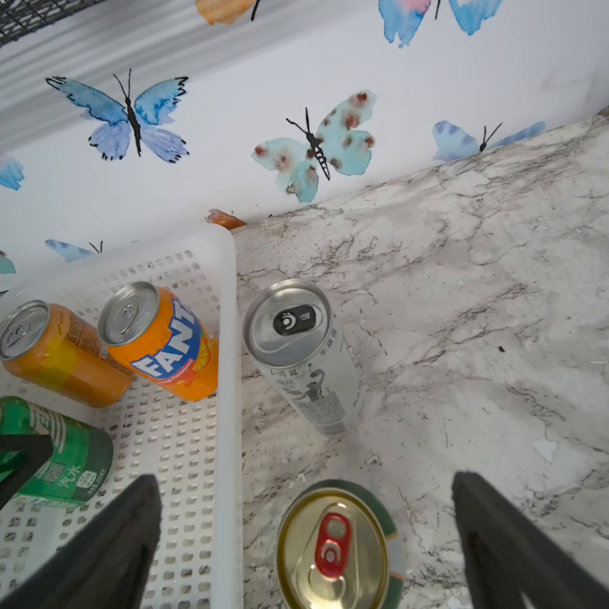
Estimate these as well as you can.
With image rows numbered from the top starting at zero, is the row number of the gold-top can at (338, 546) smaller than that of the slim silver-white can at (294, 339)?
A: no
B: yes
A: no
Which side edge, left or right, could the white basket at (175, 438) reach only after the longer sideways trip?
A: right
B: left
A: right
